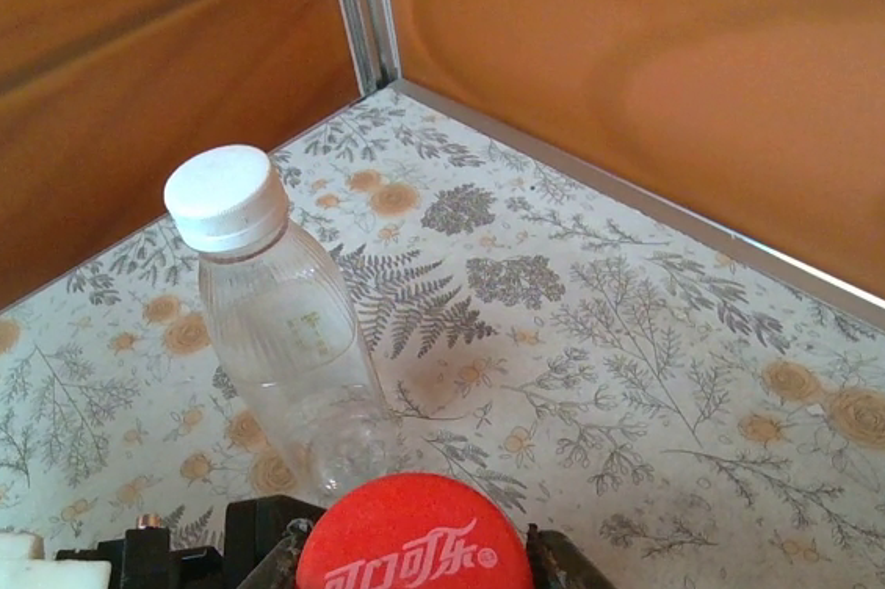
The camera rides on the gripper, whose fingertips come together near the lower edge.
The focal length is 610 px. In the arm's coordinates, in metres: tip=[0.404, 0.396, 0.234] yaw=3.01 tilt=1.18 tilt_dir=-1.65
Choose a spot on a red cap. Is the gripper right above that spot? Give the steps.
Red cap: at (412, 580)
Spot straight below the gripper: (419, 563)
Error right in the picture ≈ 0.002 m
Error up in the picture ≈ -0.010 m
Picture right, in the arm's axes = (cos(yaw), sin(yaw)) = (cos(3.01), sin(3.01)) = (-0.991, 0.131)
Picture up, in the arm's axes = (-sin(yaw), cos(yaw)) = (-0.131, -0.991)
Move = error right × picture right + error up × picture up = 0.002 × (-0.991, 0.131) + (-0.010) × (-0.131, -0.991) = (-0.001, 0.010) m
Goal = tip + move = (0.404, 0.396) + (-0.001, 0.010) = (0.403, 0.406) m
Length of the move = √((-0.001)² + 0.010²) = 0.010 m
Lined up (within 0.02 m)? 0.010 < 0.02, so yes
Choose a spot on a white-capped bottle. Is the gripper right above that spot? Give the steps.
White-capped bottle: at (281, 339)
Spot straight below the gripper: (419, 563)
Error right in the picture ≈ -0.067 m
Error up in the picture ≈ 0.133 m
Picture right, in the arm's axes = (cos(yaw), sin(yaw)) = (cos(3.01), sin(3.01)) = (-0.991, 0.131)
Picture up, in the arm's axes = (-sin(yaw), cos(yaw)) = (-0.131, -0.991)
Move = error right × picture right + error up × picture up = -0.067 × (-0.991, 0.131) + 0.133 × (-0.131, -0.991) = (0.049, -0.141) m
Goal = tip + move = (0.404, 0.396) + (0.049, -0.141) = (0.453, 0.255) m
Length of the move = √(0.049² + (-0.141)²) = 0.149 m
Lined up (within 0.02 m)? 0.149 ≥ 0.02, so no
